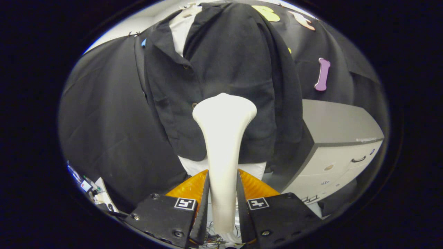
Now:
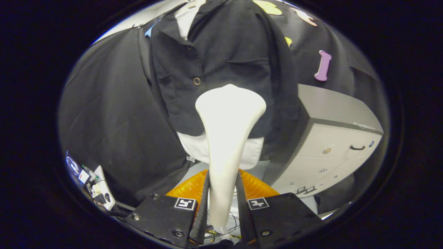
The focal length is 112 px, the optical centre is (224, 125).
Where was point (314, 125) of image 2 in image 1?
[318, 149]
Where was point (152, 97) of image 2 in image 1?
[150, 113]
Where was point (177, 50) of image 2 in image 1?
[173, 69]
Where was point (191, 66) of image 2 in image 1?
[189, 89]
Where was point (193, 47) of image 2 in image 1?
[189, 66]
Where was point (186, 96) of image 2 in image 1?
[185, 121]
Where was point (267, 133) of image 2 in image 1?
[270, 156]
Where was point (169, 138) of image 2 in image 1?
[169, 155]
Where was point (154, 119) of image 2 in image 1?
[153, 136]
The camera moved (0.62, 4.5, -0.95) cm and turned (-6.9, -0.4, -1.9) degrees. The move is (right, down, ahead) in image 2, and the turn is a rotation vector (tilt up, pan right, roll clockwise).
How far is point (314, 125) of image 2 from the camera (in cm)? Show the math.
Same point in image 1: (318, 149)
Lens distortion: too large to triangulate
Depth ≈ 20.2 cm
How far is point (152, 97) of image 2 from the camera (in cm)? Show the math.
Same point in image 1: (150, 113)
Lens distortion: too large to triangulate
Depth ≈ 79.0 cm
